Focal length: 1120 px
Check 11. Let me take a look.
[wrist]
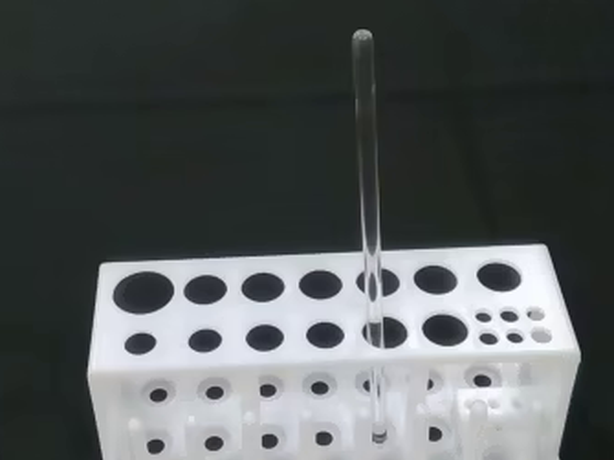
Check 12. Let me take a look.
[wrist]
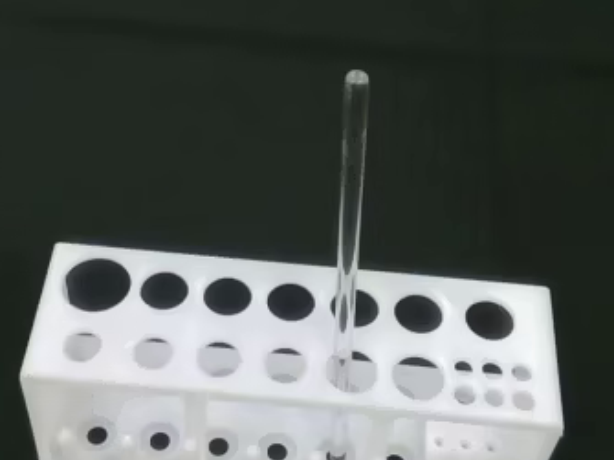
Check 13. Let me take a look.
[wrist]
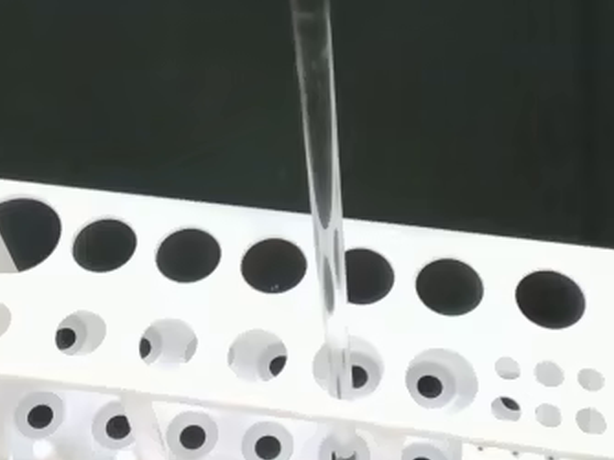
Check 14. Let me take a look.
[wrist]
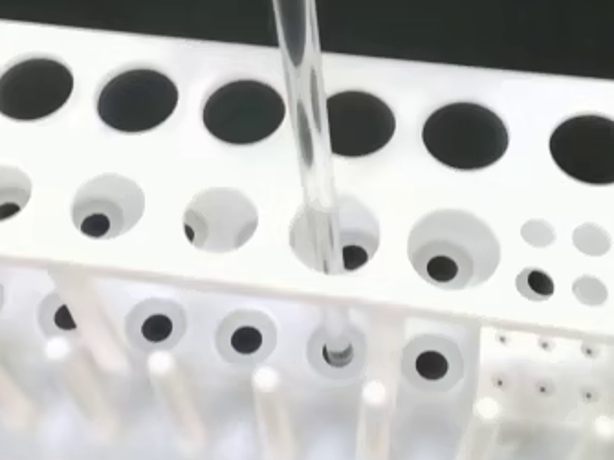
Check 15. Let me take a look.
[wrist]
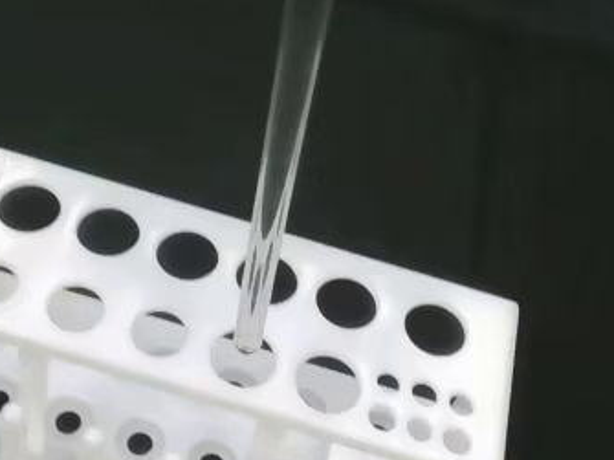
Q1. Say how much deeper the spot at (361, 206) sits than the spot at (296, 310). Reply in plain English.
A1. Estimated 15.0 cm.

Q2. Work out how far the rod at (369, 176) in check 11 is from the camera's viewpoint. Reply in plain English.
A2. Estimated at 47.7 cm.

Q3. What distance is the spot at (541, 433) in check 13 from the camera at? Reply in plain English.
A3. Around 33.4 cm.

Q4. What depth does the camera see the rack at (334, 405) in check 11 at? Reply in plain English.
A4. The rack at (334, 405) in check 11 sits about 55.6 cm away.

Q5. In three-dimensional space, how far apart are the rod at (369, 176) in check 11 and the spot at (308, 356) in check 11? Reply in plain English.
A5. Best guess: 9.6 cm.

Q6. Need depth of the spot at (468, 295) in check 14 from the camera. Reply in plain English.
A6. The camera is 26.1 cm from the spot at (468, 295) in check 14.

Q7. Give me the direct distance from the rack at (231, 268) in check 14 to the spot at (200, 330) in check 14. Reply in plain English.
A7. Around 8.7 cm, point to point.

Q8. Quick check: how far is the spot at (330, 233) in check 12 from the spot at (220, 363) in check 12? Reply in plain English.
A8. Roughly 16.3 cm in a straight line.

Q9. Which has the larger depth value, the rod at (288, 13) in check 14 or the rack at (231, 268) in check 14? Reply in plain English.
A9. The rack is more distant.

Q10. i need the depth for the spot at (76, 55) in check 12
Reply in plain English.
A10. The spot at (76, 55) in check 12 sits about 71.1 cm away.

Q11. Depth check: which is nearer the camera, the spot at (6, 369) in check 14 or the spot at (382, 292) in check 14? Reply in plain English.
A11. It's the spot at (382, 292) in check 14.

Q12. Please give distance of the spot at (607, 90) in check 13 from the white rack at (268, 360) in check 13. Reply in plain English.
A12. It comes to 23.7 cm.

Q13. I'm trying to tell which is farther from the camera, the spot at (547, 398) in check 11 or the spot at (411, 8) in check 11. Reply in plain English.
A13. The spot at (411, 8) in check 11 is further.

